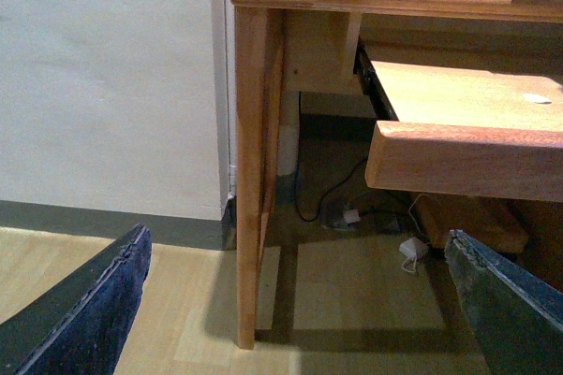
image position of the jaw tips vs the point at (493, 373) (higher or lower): Higher.
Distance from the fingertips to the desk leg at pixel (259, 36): 38.5 centimeters.
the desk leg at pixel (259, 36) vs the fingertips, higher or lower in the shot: Higher.
